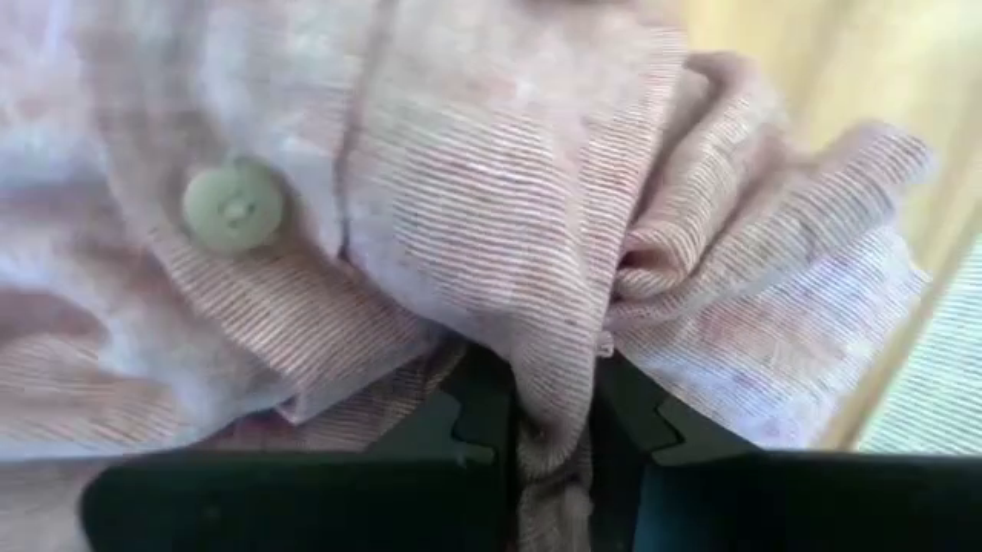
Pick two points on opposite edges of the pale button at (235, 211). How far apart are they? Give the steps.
True span: about 1.5 cm
Endpoints: (222, 165), (247, 251)
Span in the image = sqrt((247 - 222)^2 + (251 - 165)^2) = 90 px
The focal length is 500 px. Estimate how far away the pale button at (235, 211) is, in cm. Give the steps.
Depth = focal length * true span / span in the image = 500 * 1.5 / 90 = 8.3 cm
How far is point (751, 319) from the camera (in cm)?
11.1
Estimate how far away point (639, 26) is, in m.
0.108
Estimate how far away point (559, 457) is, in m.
0.082
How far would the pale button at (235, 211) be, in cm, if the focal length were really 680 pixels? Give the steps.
Depth = focal length * true span / span in the image = 680 * 1.5 / 90 = 11.3 cm
